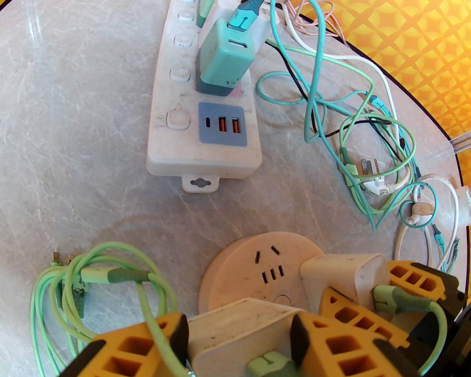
Q1. Which direction, left or right, aligns the end effector with the white power strip near column 177, row 127?
A1. left

Q2. So if I just push forward from here, do I pass within 0.93 in of the round beige socket? Write 1 for yes and 0 for no.
A2. 0

Q3. Measured only along the gripper's pointing direction, how far away from the fingertips is the round beige socket in inches? Number only.
A3. 2.1

